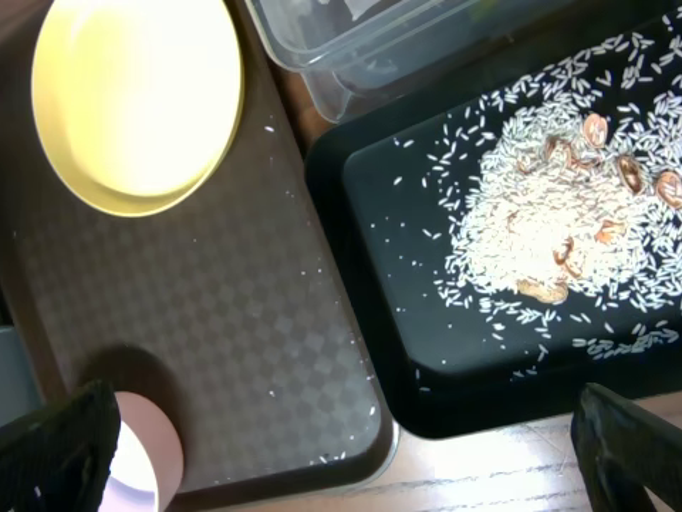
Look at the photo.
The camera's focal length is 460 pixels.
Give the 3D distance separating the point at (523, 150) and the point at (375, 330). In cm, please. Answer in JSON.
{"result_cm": 14.0}
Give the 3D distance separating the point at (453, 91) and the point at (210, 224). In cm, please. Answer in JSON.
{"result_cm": 18.9}
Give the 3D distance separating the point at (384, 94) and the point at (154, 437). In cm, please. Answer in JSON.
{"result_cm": 29.0}
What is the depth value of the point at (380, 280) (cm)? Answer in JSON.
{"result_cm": 30.0}
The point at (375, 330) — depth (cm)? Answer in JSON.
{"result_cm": 29.5}
